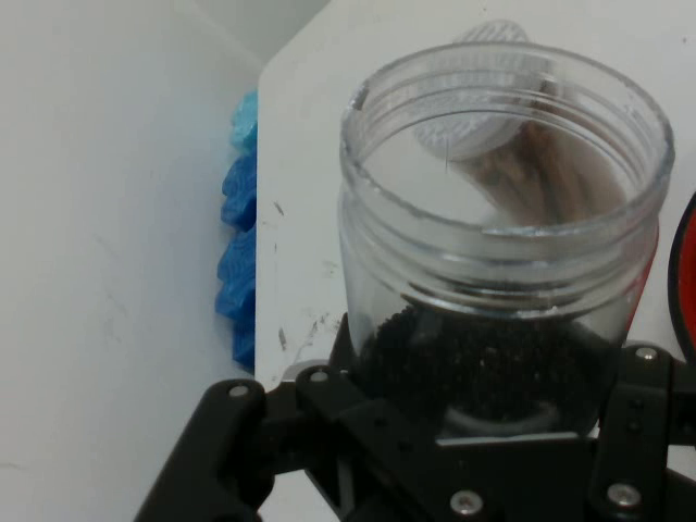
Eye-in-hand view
Can you tell if the point at column 37, row 172 is closer to the camera than the point at column 110, row 439? (Y/N) Answer: N
Please determine how far apart the point at column 90, row 290 and the point at column 152, row 21 are. Answer in inches. Answer: 18.9in
Is the point at column 319, row 196 nearer the camera than the point at column 363, row 23 is? (Y/N) Answer: Y
Depth estimate for the point at column 660, row 327, please. Answer in inches. Answer: 12.0in
Please tell me the depth of the point at column 152, row 21 as seen from the camera. Answer in inches. Answer: 36.8in
